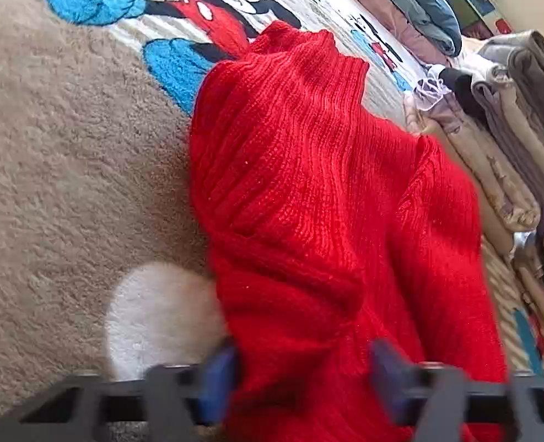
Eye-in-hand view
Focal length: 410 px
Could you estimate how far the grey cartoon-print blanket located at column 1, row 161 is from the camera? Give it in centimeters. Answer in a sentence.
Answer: From the viewpoint of this photo, the grey cartoon-print blanket located at column 1, row 161 is 13.1 centimeters away.
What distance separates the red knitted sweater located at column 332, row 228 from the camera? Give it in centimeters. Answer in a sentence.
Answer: In camera coordinates, the red knitted sweater located at column 332, row 228 has a depth of 15.4 centimeters.
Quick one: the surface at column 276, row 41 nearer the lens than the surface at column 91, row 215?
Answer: no
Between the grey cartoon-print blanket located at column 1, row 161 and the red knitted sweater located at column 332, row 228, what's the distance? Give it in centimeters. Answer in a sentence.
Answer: Measured in 3D, the distance from the grey cartoon-print blanket located at column 1, row 161 to the red knitted sweater located at column 332, row 228 is 13.1 centimeters.
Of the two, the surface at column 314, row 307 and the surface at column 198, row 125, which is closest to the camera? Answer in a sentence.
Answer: From the camera's viewpoint, the closer of the surface at column 314, row 307 and the surface at column 198, row 125 is the surface at column 314, row 307.
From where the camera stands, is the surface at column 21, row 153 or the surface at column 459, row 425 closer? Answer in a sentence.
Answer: Comparing the surface at column 21, row 153 and the surface at column 459, row 425, the smaller distance from the camera belongs to the surface at column 459, row 425.
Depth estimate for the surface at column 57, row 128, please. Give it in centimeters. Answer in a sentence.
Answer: Seen from the camera, the surface at column 57, row 128 lies at a depth of 15.6 centimeters.
